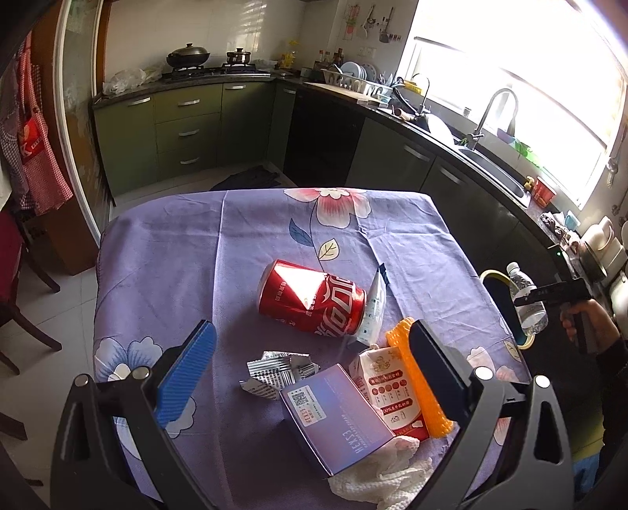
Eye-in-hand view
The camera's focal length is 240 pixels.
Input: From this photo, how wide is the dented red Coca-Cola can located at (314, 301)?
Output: roughly 6.7 centimeters
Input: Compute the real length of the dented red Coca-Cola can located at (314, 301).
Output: roughly 10.9 centimeters
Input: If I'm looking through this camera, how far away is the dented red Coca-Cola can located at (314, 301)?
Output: roughly 23.6 centimeters
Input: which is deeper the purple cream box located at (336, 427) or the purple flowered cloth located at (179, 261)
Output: the purple flowered cloth
